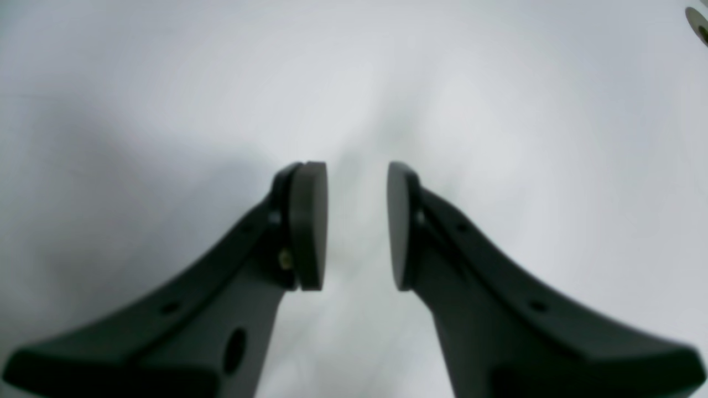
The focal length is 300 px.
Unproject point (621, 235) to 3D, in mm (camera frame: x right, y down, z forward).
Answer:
(220, 30, 248)

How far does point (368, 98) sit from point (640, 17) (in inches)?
12.21

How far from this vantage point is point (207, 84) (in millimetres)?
254

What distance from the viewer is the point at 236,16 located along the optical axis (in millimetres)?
272

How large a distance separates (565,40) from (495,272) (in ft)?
1.104

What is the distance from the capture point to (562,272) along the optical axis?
236 millimetres

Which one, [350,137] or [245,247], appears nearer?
[245,247]

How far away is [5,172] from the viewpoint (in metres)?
0.223

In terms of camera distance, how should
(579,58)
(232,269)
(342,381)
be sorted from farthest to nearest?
(579,58) > (342,381) > (232,269)

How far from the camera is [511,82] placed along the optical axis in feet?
0.908

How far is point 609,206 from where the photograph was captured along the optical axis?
0.253 metres

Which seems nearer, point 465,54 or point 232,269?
point 232,269

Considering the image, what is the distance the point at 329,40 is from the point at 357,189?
142mm

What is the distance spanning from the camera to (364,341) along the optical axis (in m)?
0.213

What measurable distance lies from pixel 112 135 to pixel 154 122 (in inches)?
1.28

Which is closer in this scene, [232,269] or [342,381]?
[232,269]

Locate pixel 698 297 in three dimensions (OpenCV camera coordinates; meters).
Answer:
(0.279, 0.080, 0.240)

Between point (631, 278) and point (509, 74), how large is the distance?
200 millimetres

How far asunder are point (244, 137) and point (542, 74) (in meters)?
0.275

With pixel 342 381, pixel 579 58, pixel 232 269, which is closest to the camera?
pixel 232 269

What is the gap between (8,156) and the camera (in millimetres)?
226

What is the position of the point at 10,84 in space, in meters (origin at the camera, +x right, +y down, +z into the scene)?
(-0.281, -0.094, 0.241)

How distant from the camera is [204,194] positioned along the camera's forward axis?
23.1cm
